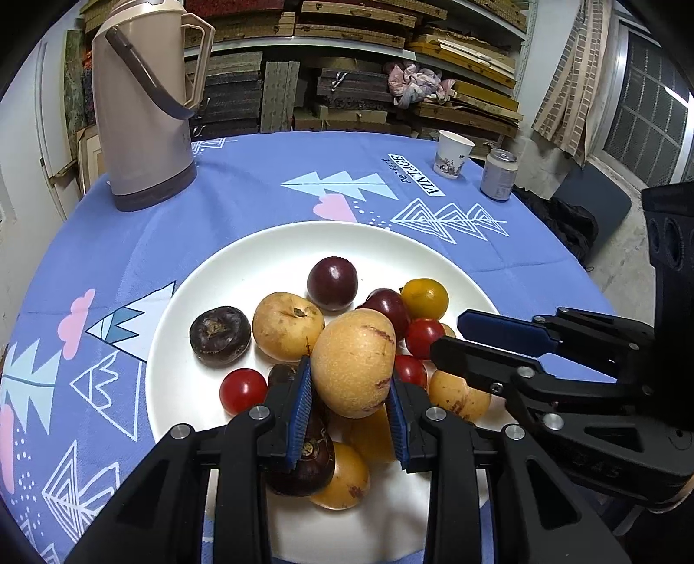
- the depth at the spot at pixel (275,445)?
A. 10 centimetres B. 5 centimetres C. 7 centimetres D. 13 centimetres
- C.
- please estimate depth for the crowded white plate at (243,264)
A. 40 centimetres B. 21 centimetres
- B.
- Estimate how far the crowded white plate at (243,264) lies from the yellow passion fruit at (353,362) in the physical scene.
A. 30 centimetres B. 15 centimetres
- B.
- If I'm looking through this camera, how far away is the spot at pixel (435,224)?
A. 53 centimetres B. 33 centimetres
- B.
